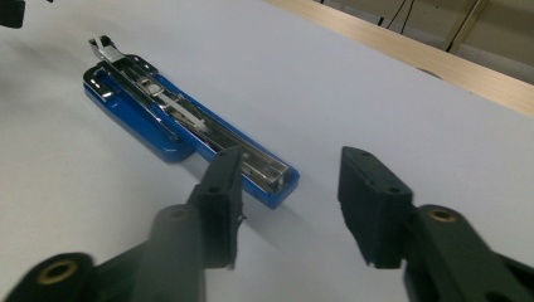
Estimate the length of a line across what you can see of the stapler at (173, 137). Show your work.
Real span ≈ 4.8 cm
Edge pixels: (160, 157), (199, 103)
Apparent span = sqrt((199 - 160)^2 + (157 - 103)^2) = 67 px
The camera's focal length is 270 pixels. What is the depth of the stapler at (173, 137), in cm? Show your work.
Depth = focal length * real span / apparent span = 270 * 4.8 / 67 = 19.3 cm
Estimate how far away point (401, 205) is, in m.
0.071
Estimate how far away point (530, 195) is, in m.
0.191
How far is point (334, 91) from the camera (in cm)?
25.9
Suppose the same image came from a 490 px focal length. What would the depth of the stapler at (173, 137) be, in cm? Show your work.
Depth = focal length * real span / apparent span = 490 * 4.8 / 67 = 35.1 cm
